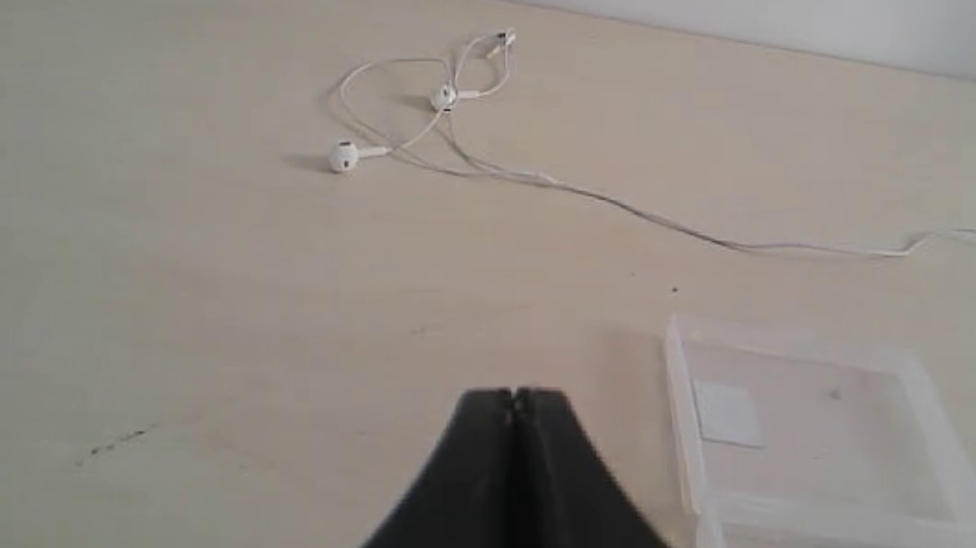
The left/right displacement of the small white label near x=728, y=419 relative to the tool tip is 8.9 cm right.
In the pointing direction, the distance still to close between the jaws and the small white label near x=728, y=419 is 23.0 cm.
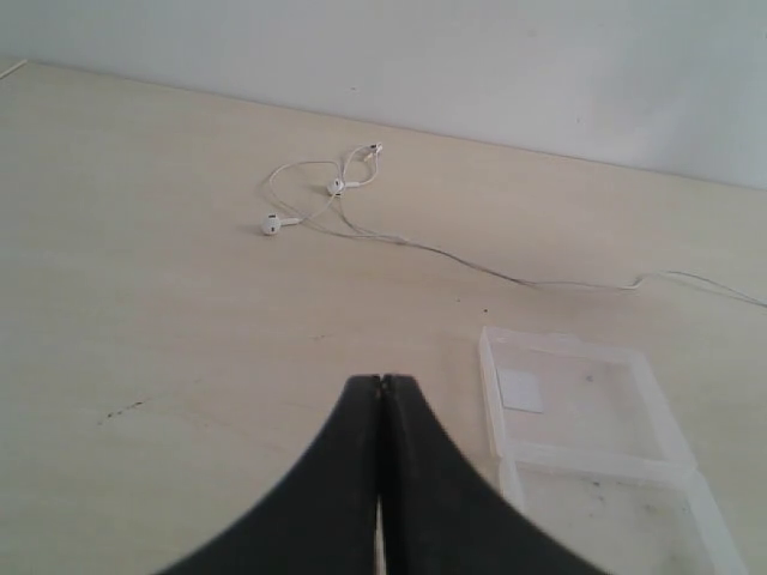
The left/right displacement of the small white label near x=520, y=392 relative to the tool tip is 9.0 cm right.
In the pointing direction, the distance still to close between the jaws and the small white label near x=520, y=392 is 23.2 cm.
